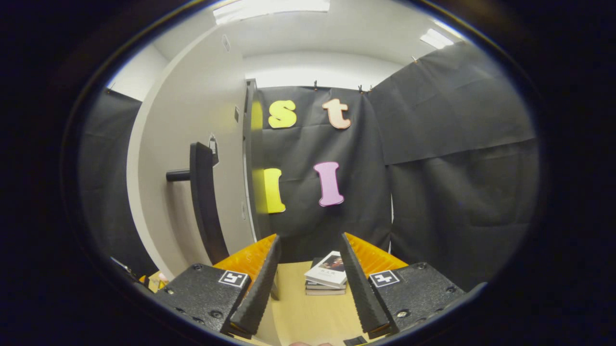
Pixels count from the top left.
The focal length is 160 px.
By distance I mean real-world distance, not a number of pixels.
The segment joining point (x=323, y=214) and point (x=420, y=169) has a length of 25 in.
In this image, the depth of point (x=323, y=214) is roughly 35 in.
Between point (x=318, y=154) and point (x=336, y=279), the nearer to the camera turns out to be point (x=336, y=279).
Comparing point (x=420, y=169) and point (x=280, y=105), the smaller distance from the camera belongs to point (x=420, y=169).
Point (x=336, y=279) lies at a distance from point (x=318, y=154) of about 30 in.
